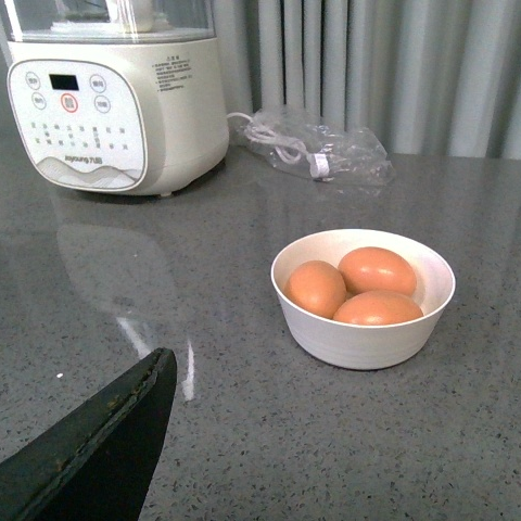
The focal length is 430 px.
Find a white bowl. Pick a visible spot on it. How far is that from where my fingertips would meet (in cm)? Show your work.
Where the fingertips would meet: at (343, 363), depth ≈ 10.0 cm
White bowl: at (350, 346), depth ≈ 24.9 cm
Ahead = object depth - fingertip depth = 24.9 - 10.0 = 14.9 cm
Right of the fingertips ≈ 1.6 cm
Down from the fingertips ≈ 2.4 cm
Distance = √(ahead² + right² + down²) = √(14.9² + 1.6² + 2.4²) = 15.2 cm
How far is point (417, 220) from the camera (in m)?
0.469
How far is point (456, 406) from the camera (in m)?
0.246
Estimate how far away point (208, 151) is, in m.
0.522
